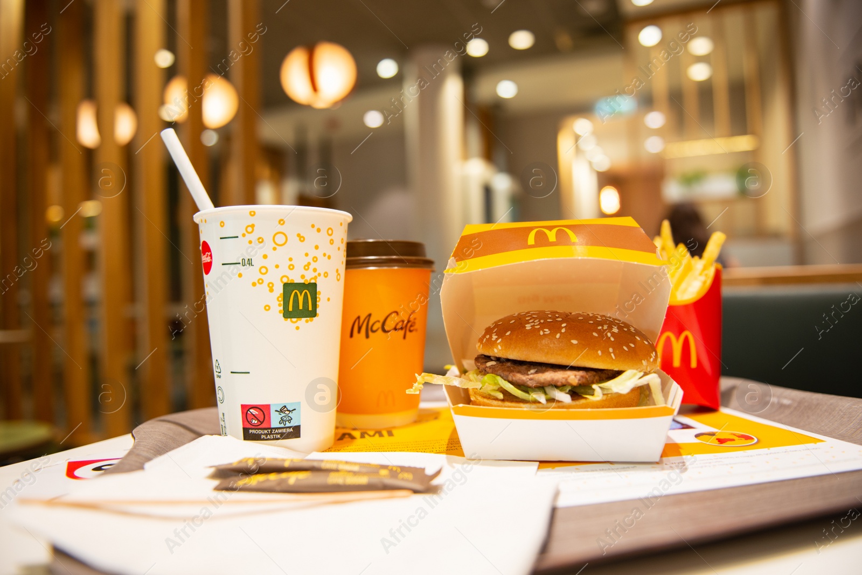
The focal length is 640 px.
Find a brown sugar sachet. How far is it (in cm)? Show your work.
Position in the image: (327, 482)
Endpoints: (215, 485), (438, 474)
Span in pixels = sqrt((438 - 215)**2 + (485 - 474)**2) = 223 px
Real span ~ 9.7 cm
Distance from the camera = focal length * real span / span in pixels = 640 * 9.7 / 223 = 27.8 cm
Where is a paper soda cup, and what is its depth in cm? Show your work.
Position in the image: (275, 319)
Endpoints: (268, 205), (282, 445)
Span in pixels = sqrt((282 - 268)**2 + (445 - 205)**2) = 240 px
Real span ~ 12.6 cm
Distance from the camera = focal length * real span / span in pixels = 640 * 12.6 / 240 = 33.6 cm
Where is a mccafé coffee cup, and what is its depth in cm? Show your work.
Position in the image: (383, 332)
Endpoints: (373, 427), (391, 241)
Span in pixels = sqrt((391 - 373)**2 + (427 - 241)**2) = 187 px
Real span ~ 11.6 cm
Distance from the camera = focal length * real span / span in pixels = 640 * 11.6 / 187 = 39.7 cm
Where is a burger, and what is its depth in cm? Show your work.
Position in the image: (560, 362)
Endpoints: (418, 376), (658, 360)
Span in pixels = sqrt((658 - 418)**2 + (376 - 360)**2) = 241 px
Real span ~ 14.0 cm
Distance from the camera = focal length * real span / span in pixels = 640 * 14.0 / 241 = 37.2 cm
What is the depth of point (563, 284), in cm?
42.5
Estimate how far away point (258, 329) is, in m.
0.33
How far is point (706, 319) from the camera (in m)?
0.44
